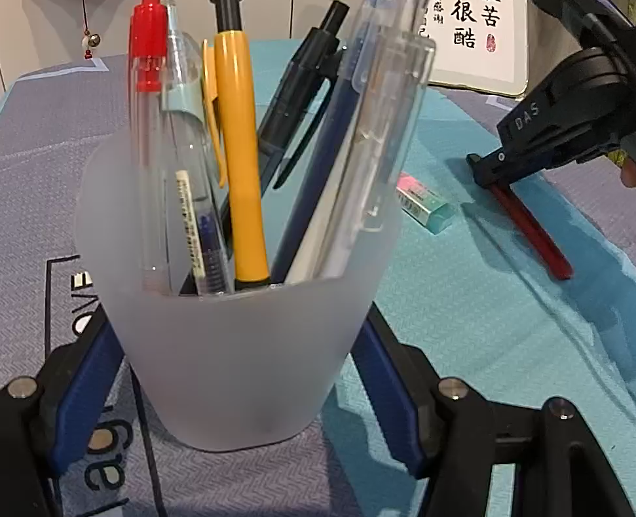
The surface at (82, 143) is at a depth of 0.241 meters.
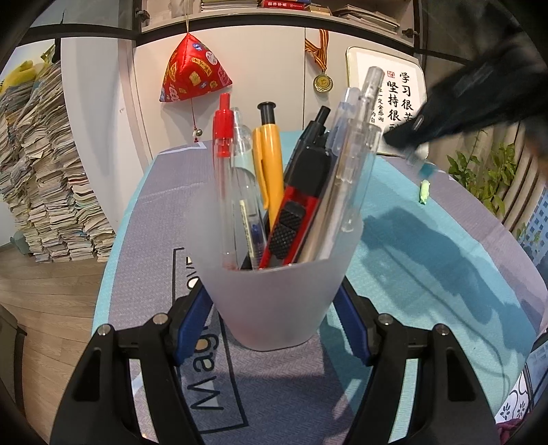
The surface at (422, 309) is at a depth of 0.134 meters.
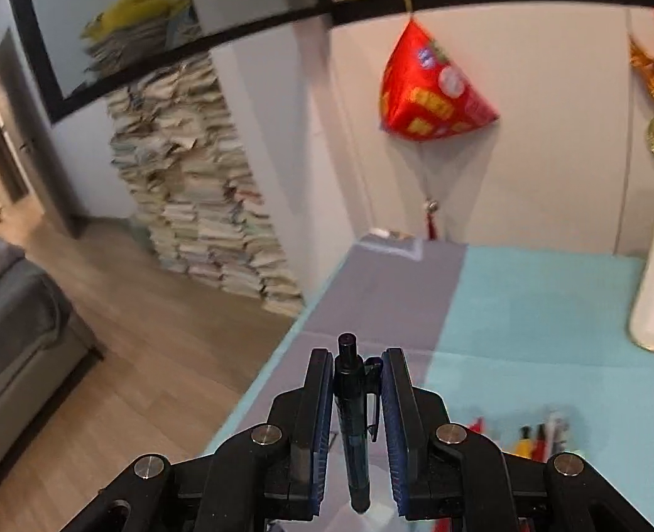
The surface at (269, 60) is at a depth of 0.644 meters.
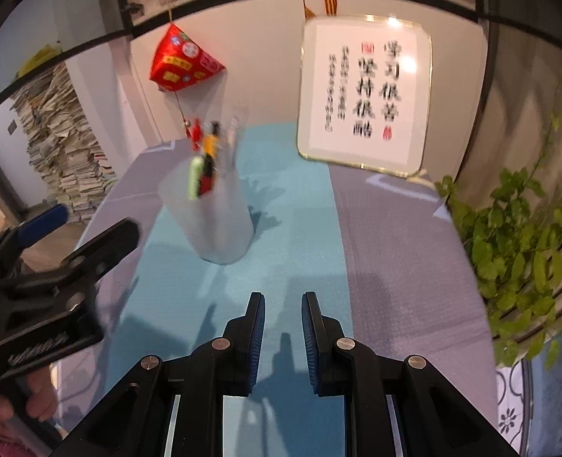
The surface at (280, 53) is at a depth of 0.490 meters.
